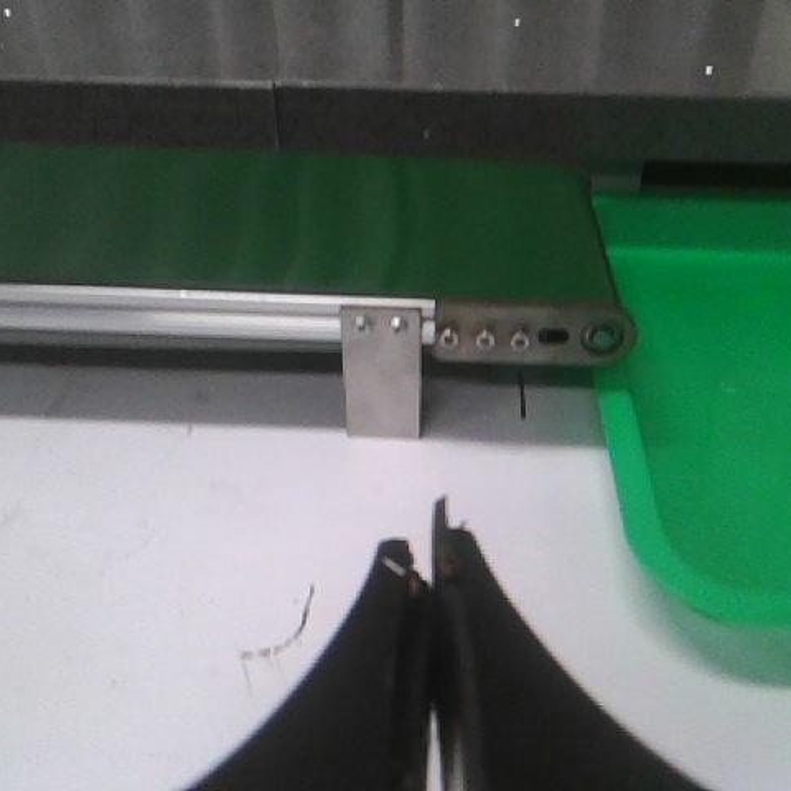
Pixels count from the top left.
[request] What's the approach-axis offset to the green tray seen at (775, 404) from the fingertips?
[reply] Approximately 264 mm.
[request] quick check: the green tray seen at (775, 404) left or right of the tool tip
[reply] I'd say right.
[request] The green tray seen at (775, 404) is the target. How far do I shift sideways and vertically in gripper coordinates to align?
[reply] Move 168 mm to the right and 78 mm down.
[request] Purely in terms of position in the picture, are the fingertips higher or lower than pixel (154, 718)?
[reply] In the picture, the fingertips appear higher than pixel (154, 718).
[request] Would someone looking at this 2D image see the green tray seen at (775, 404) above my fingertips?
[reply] Yes.
